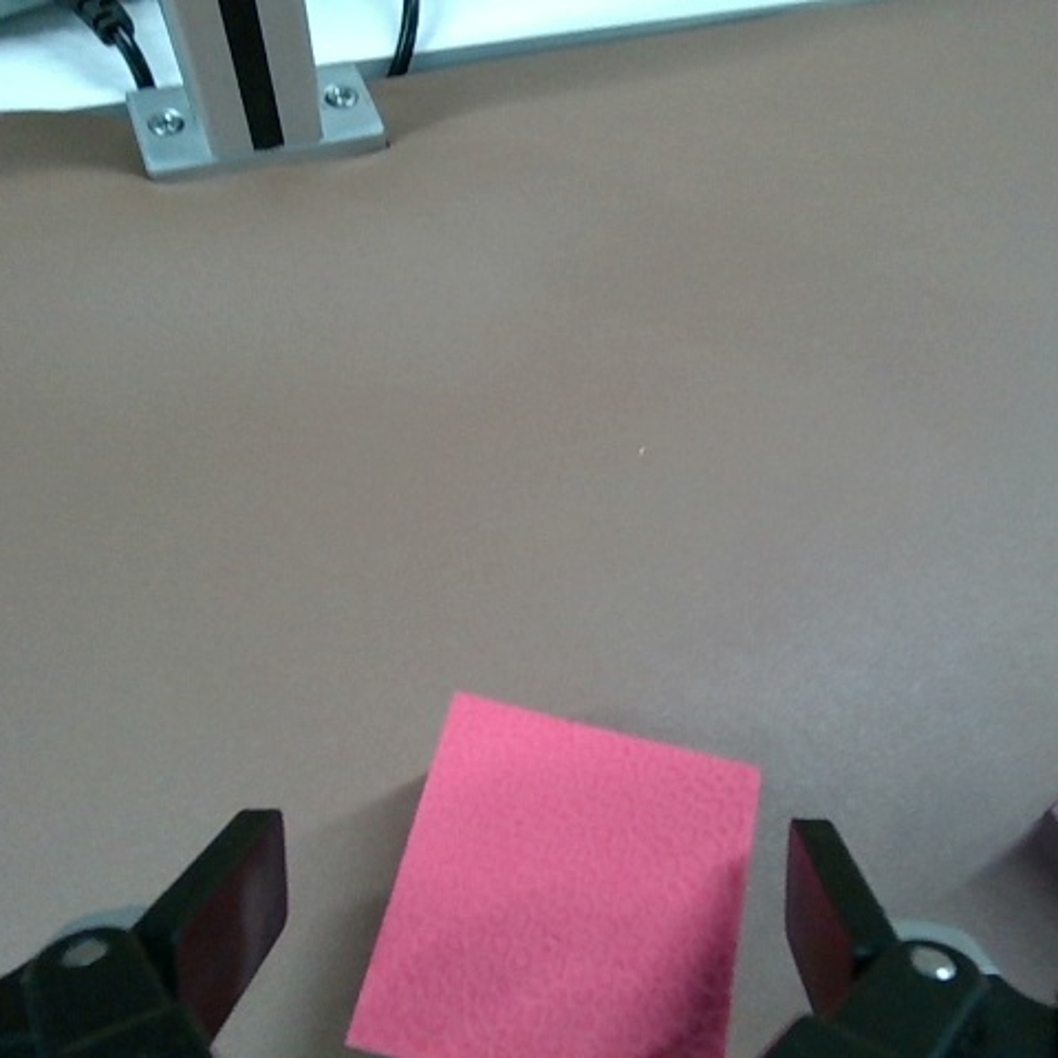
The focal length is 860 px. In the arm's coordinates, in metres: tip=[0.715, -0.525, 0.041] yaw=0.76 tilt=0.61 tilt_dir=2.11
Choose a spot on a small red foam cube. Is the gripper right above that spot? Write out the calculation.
Small red foam cube: at (560, 918)
Where the gripper would land: (537, 861)
Gap right in the picture ≈ 0.002 m
Gap up in the picture ≈ -0.012 m
Picture right, in the arm's axes = (cos(yaw), sin(yaw)) = (cos(0.76), sin(0.76)) = (0.725, 0.689)
Picture up, in the arm's axes = (-sin(yaw), cos(yaw)) = (-0.689, 0.725)
Move = gap right × picture right + gap up × picture up = 0.002 × (0.725, 0.689) + (-0.012) × (-0.689, 0.725) = (0.010, -0.007) m
New position = tip + move = (0.715, -0.525) + (0.010, -0.007) = (0.725, -0.532) m
Length of the move = √(0.010² + (-0.007)²) = 0.012 m
Lined up (within 0.02 m)? 0.012 < 0.02, so yes
